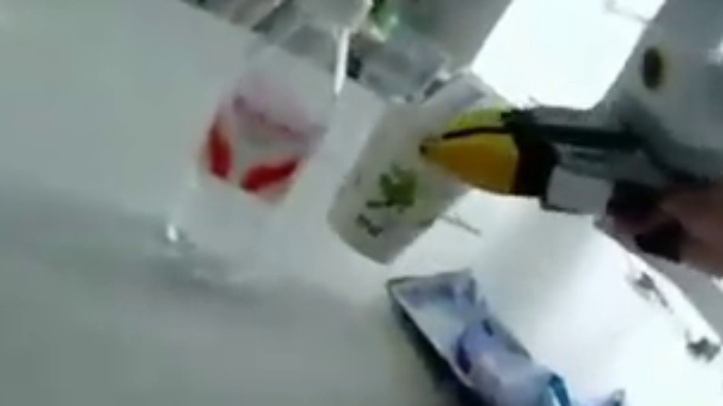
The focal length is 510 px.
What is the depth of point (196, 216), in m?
0.268
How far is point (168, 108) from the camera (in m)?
0.462
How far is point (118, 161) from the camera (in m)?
0.343
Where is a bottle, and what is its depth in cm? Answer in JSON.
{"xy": [270, 125], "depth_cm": 23.7}
